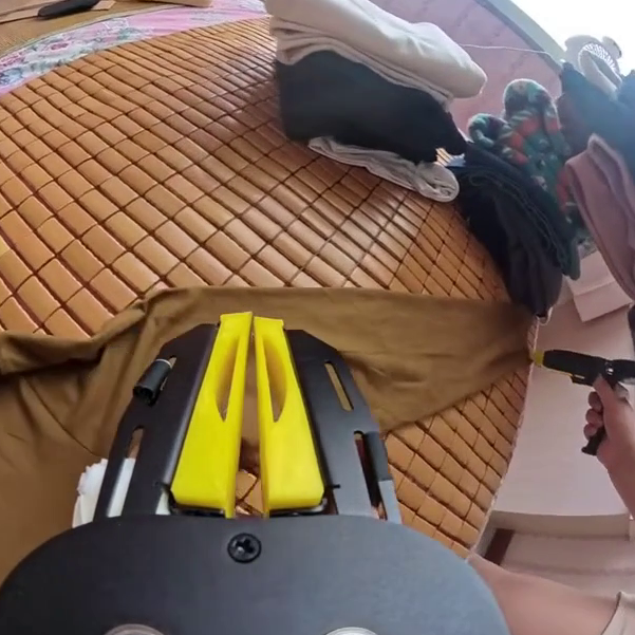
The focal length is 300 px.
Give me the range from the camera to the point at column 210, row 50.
The point at column 210, row 50 sits about 0.392 m away.
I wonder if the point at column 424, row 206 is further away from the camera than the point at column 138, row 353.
yes
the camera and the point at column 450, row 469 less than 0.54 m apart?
yes
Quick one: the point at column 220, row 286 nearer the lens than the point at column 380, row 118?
yes
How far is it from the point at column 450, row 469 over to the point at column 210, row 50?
~0.757 m
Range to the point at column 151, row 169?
Roughly 0.263 m from the viewpoint.
